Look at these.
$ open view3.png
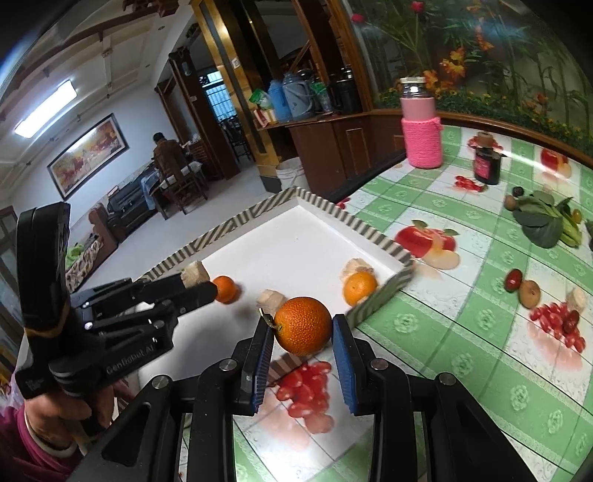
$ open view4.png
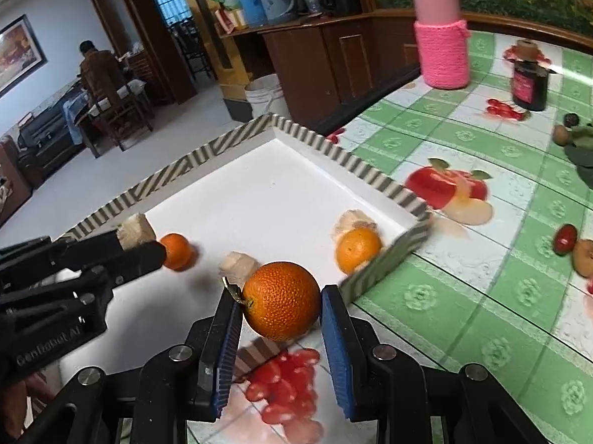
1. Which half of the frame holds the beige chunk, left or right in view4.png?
left
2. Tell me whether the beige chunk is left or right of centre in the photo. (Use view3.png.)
left
